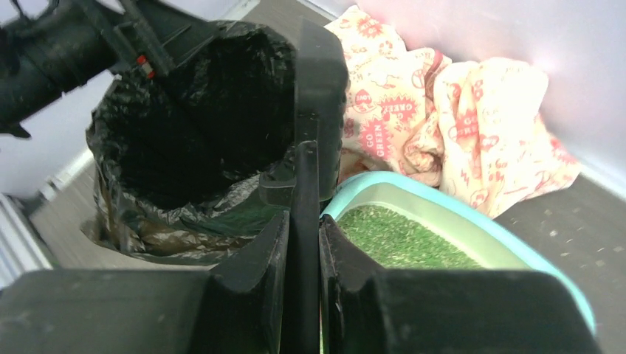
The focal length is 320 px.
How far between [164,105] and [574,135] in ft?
1.912

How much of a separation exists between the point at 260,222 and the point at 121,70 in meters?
0.201

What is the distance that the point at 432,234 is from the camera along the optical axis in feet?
1.579

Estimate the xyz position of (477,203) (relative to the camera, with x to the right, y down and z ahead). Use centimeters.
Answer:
(22.7, 3.0, 42.9)

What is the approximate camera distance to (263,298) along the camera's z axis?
0.063m

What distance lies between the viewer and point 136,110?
358mm

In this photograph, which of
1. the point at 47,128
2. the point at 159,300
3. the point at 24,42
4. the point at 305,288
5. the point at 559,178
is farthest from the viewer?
the point at 47,128

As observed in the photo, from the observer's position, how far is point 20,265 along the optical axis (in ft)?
1.936

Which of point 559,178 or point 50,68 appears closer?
point 50,68

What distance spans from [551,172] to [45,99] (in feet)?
1.931

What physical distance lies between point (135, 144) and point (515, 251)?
41.9cm

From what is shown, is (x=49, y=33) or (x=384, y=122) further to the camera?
(x=384, y=122)

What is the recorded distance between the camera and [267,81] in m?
0.372

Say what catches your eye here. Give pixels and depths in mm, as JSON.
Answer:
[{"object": "yellow patterned cloth", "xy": [458, 110], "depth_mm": 452}]

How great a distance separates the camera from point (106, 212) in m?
0.345

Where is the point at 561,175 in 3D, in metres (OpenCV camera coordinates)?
(0.358, -0.007, 0.448)

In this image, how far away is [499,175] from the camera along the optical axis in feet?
1.376

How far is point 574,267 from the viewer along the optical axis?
0.447 meters
